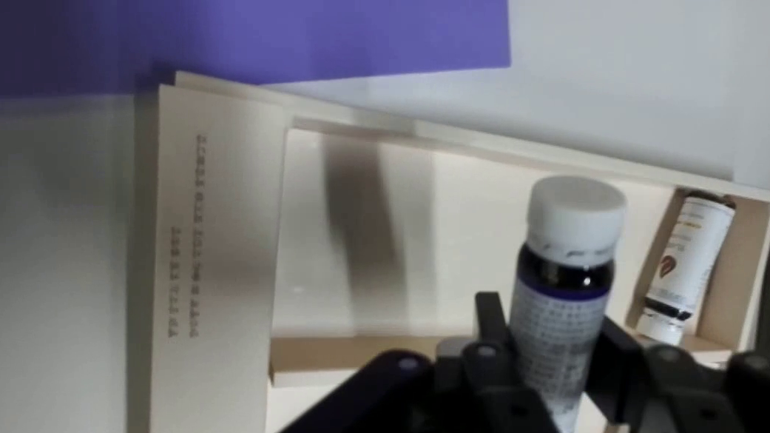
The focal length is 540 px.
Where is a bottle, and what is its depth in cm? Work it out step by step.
Pixel: (575, 204)
Opposite edges: (512, 296), (604, 315)
Apparent span = √((604 − 512)² + (315 − 296)²) = 94 px
Physical span ≈ 2.2 cm
Distance = focal length × physical span ÷ apparent span = 540 × 2.2 ÷ 94 = 12.6 cm
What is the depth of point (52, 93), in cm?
16.4
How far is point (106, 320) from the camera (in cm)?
18.2
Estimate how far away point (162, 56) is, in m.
0.17
